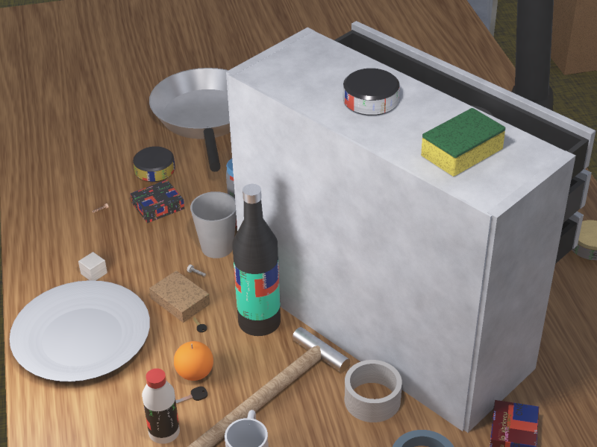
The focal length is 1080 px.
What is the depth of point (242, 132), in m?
1.759
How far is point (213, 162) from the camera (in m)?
2.157
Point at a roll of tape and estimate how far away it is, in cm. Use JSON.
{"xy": [369, 405], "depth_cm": 171.7}
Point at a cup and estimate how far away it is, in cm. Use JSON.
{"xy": [215, 223], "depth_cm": 197.6}
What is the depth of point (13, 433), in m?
1.738
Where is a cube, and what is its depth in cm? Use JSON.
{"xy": [92, 267], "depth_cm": 198.6}
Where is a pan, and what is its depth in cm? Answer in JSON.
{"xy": [195, 106], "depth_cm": 243.1}
